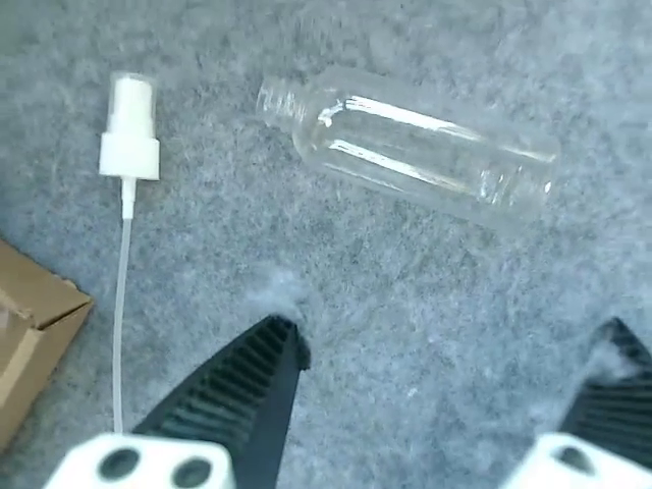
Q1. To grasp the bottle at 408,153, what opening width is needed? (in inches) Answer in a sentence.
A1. The real width of the bottle at 408,153 is roughly 1.8 in.

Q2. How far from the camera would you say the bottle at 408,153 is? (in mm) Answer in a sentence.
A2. The bottle at 408,153 has a depth from the camera of 198 mm.

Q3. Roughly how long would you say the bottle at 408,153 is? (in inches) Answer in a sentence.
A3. The span of the bottle at 408,153 along its longest direction is 5.2 in.

